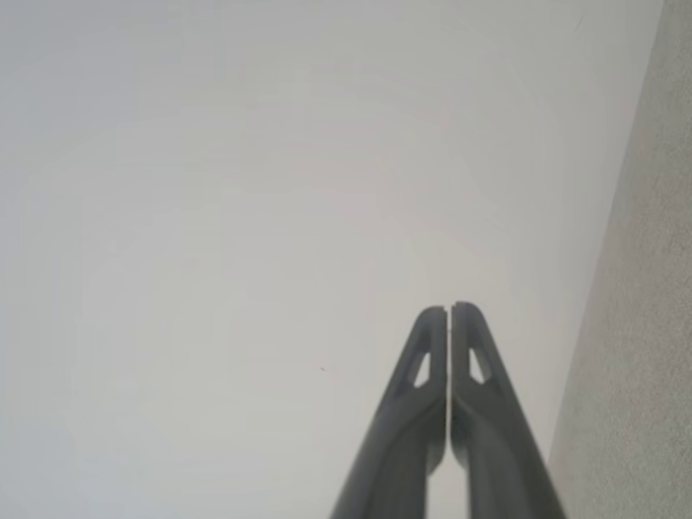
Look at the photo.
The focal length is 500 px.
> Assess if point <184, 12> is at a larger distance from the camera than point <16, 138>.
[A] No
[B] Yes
[A] No
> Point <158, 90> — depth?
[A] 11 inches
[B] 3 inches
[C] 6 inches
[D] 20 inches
[D] 20 inches
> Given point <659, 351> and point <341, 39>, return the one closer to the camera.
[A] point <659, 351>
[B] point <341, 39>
[A] point <659, 351>
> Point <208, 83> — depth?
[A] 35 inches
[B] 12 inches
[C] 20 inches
[C] 20 inches
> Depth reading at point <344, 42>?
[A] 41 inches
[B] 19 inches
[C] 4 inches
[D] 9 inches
[B] 19 inches
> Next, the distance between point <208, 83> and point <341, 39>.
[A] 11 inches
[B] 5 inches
[B] 5 inches
